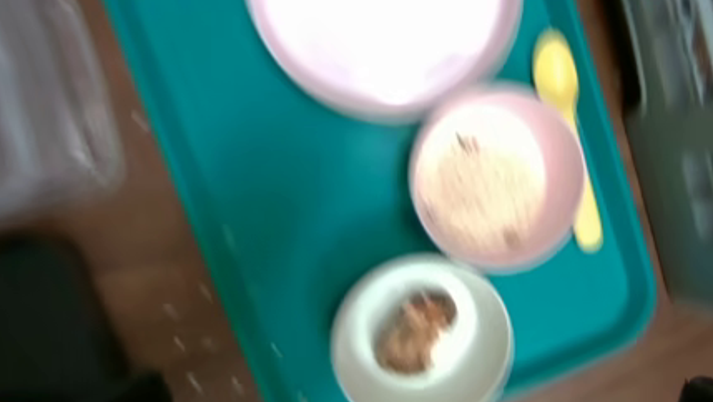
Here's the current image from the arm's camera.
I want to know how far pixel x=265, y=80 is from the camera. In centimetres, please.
About 38.1 centimetres from the camera.
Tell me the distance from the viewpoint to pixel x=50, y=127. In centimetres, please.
It's about 37.6 centimetres away.
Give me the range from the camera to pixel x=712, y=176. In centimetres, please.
32.1 centimetres or so.
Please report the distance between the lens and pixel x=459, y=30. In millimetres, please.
378 millimetres from the camera.
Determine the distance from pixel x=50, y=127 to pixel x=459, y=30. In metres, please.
It's about 0.280 metres.
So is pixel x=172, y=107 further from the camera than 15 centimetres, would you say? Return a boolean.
True
